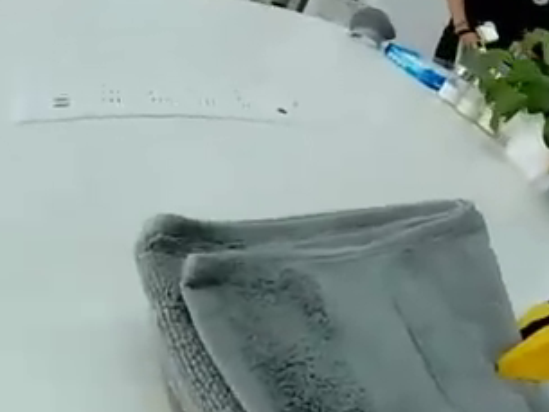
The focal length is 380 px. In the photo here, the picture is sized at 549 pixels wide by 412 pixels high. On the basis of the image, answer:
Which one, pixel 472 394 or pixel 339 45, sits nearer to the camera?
pixel 472 394

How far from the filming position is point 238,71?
0.420m

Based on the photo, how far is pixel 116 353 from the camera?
0.141m

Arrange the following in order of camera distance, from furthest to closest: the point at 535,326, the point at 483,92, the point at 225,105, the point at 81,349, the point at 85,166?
the point at 483,92 > the point at 225,105 > the point at 85,166 > the point at 535,326 > the point at 81,349

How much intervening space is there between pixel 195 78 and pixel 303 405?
0.338 metres

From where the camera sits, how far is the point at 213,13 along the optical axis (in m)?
0.620

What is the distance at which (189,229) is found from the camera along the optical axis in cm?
13.7

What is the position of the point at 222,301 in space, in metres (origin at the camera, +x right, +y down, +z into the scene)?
(-0.018, 0.031, 0.123)

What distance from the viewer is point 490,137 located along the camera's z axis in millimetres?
684

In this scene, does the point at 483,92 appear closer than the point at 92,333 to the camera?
No

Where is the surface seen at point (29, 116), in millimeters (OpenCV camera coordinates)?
(-187, -82, 248)

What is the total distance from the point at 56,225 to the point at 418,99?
2.001 ft

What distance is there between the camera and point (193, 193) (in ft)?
0.769

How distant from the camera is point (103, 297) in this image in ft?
0.521

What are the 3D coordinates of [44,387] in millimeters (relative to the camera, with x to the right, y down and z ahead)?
(-93, 65, 118)

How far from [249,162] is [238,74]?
17.9cm

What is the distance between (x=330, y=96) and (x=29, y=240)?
14.75 inches

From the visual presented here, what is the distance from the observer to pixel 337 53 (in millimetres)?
661

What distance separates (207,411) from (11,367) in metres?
0.090

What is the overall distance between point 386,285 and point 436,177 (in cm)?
27.8

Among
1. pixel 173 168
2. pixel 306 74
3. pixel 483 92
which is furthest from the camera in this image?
pixel 483 92

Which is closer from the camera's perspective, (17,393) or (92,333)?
(17,393)

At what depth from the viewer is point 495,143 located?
26.44 inches
